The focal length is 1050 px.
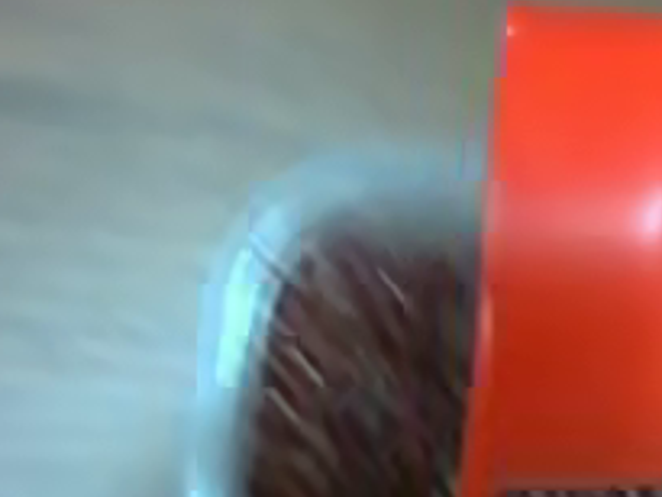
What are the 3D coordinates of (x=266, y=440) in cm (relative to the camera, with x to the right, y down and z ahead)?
(-1.5, 4.7, 25.7)

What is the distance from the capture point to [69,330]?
0.290 metres

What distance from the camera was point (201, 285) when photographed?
296 mm

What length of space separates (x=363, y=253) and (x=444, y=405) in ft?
0.142

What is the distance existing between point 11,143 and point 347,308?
0.103m

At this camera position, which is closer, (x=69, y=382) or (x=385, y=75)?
(x=69, y=382)

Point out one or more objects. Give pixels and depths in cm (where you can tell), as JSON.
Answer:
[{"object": "clear tub", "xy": [211, 463]}, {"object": "orange scoop", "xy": [605, 237], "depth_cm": 10.0}]

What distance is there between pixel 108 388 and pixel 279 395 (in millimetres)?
55

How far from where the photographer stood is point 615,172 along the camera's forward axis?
0.102m

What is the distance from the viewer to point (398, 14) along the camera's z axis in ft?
1.037

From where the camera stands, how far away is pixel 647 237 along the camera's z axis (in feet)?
0.328

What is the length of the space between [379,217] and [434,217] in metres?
0.014

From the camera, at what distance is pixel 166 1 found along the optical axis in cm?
30.9

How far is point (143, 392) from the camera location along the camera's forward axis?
28.9cm

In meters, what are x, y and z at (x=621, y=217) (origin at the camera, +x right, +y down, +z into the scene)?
(0.029, -0.003, 0.101)

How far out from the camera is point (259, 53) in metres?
0.309
